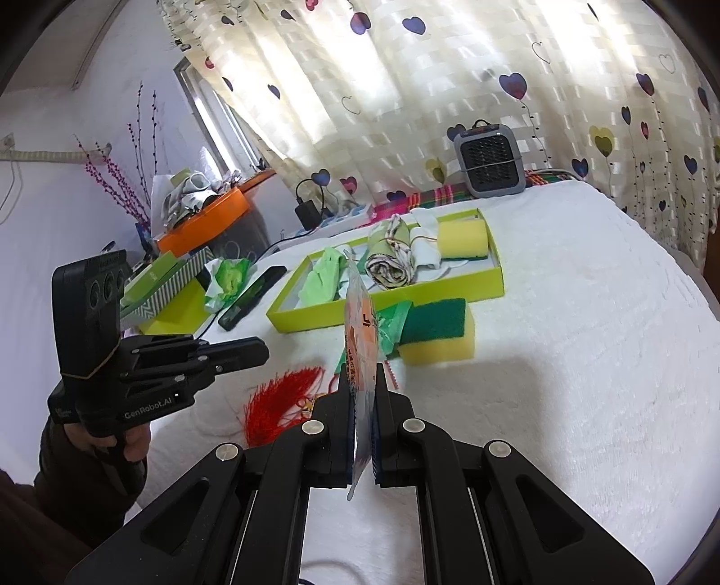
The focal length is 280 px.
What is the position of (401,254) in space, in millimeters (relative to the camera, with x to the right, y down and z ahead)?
(46, -51, 289)

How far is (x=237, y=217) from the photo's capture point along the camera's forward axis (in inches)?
26.28

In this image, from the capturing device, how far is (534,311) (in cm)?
21.3

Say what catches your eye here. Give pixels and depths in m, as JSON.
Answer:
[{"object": "tassel", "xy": [279, 400], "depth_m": 0.262}, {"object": "sponge", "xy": [438, 333], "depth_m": 0.212}, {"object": "bed", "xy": [562, 360], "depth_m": 0.164}]

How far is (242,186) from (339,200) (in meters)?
0.31

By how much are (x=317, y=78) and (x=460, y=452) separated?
0.64 m

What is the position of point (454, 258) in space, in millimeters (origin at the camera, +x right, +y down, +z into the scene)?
(113, -51, 309)

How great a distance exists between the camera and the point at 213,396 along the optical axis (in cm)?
31.4

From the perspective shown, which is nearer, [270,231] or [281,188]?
[281,188]

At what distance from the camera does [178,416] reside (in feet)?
1.00

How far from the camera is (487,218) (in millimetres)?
368

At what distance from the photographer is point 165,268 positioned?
1.639ft

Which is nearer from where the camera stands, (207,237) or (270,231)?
(207,237)

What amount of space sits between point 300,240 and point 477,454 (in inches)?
25.15

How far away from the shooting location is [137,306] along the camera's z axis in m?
0.44

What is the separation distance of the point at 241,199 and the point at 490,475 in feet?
2.61

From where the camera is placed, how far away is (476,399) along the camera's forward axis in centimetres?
18.1

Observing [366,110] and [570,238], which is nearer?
[570,238]
